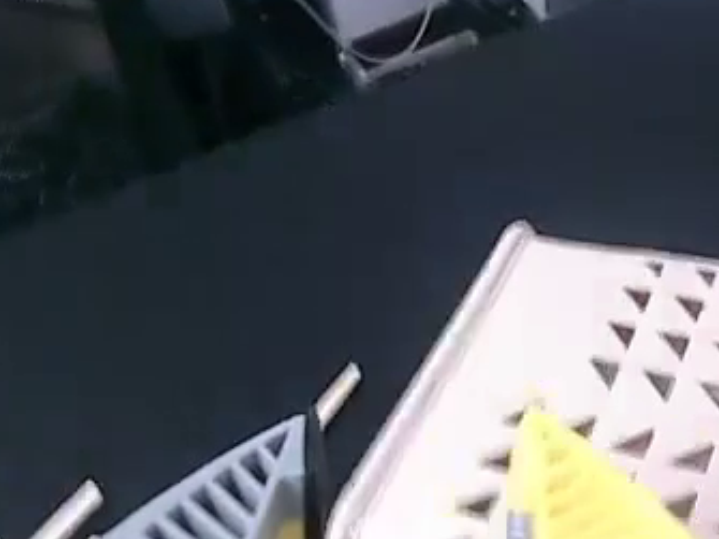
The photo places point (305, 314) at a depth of 40 centimeters.
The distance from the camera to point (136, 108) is 78 centimeters.
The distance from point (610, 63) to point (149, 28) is 40 centimeters.
